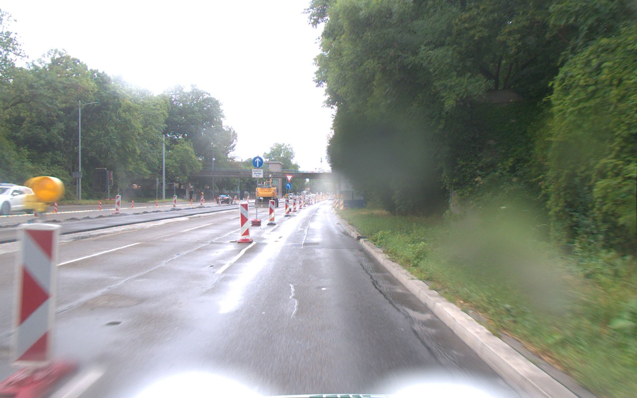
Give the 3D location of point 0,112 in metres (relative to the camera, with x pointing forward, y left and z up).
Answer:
(37.65, 22.73, 5.61)

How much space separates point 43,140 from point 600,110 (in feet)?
175

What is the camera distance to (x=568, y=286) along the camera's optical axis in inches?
233

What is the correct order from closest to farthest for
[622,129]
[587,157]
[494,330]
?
[494,330]
[622,129]
[587,157]

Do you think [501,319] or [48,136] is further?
[48,136]

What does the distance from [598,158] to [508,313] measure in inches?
210

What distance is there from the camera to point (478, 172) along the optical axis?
1595 centimetres

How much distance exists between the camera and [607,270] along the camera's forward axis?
259 inches

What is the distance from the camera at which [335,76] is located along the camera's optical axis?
16608mm

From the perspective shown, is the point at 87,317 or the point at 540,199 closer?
the point at 87,317

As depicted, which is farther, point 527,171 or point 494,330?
point 527,171

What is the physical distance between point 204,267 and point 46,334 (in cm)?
714

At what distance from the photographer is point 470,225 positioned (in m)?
16.6

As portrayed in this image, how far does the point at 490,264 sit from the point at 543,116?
319 inches

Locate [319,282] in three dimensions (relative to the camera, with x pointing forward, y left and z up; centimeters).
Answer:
(946, 7, -146)

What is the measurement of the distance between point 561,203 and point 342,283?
5021mm

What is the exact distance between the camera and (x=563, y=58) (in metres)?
11.5

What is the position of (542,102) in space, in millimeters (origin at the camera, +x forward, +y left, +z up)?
(14875, -6065, 2460)

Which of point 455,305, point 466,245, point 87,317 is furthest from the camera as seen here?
point 466,245

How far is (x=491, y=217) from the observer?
15434 mm

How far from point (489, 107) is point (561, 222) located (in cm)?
619

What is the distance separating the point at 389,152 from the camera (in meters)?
26.2

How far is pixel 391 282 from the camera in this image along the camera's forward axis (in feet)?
31.7
